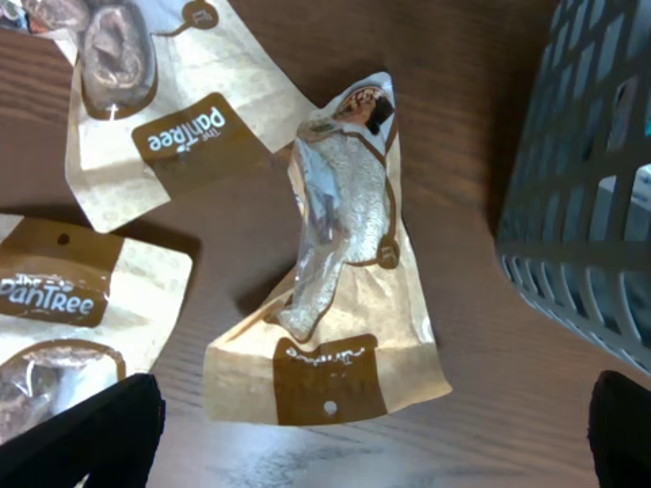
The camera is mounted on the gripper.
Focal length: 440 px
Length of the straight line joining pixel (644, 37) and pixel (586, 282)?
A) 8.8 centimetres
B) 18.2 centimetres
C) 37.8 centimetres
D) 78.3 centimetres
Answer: A) 8.8 centimetres
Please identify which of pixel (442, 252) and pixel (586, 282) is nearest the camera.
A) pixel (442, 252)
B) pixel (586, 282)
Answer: B) pixel (586, 282)
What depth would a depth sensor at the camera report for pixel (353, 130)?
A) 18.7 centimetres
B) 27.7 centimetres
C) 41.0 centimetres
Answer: B) 27.7 centimetres
